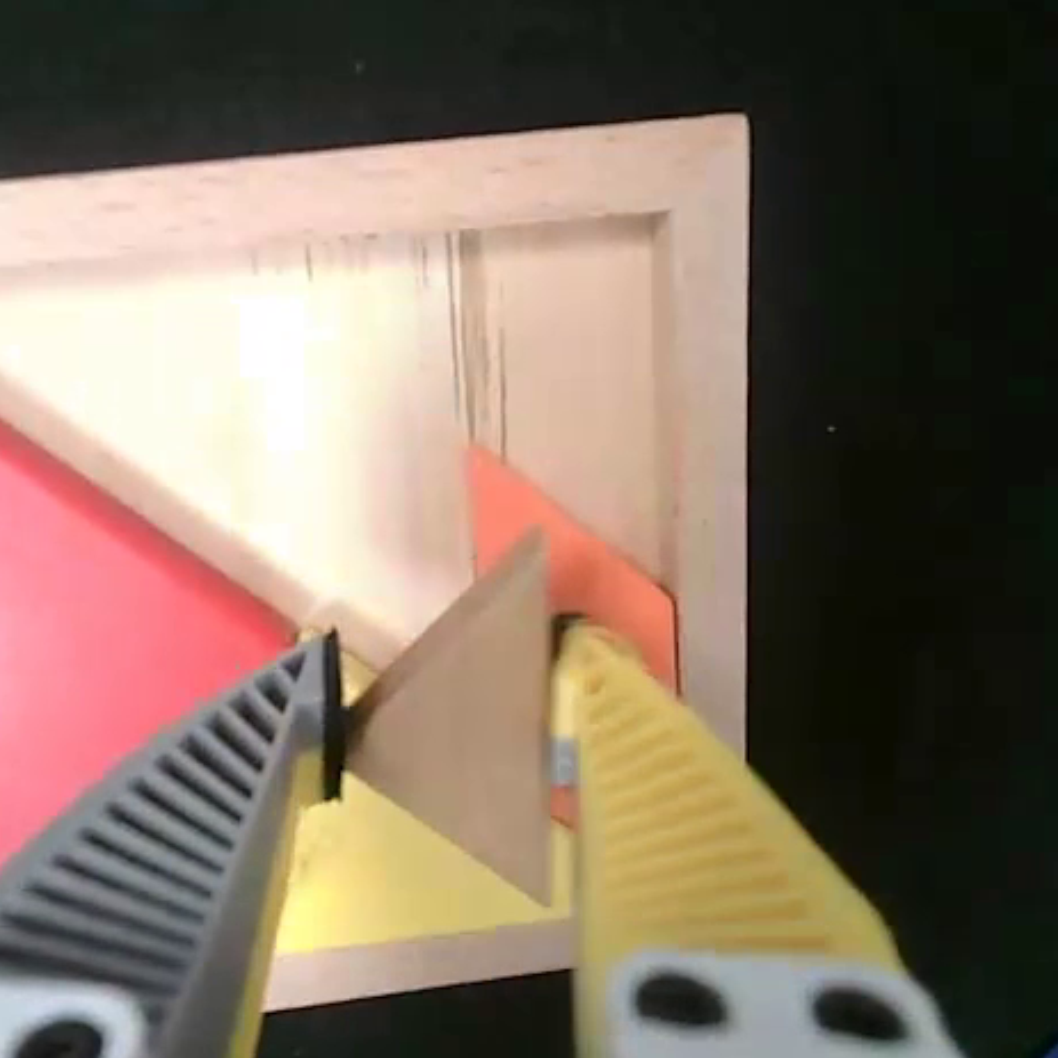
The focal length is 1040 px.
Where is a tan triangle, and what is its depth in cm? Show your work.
Position in the image: (451, 723)
Edge pixels: (355, 717), (547, 717)
Size in pixels = 547 - 355 = 192 px
Physical size: about 2.3 cm
Distance from the camera = focal length * physical size / size in pixels = 1040 * 2.3 / 192 = 12.5 cm
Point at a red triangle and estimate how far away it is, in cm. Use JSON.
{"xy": [65, 631], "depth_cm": 13.4}
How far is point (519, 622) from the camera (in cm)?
12.1
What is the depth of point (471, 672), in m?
0.122
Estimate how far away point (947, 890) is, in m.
0.168
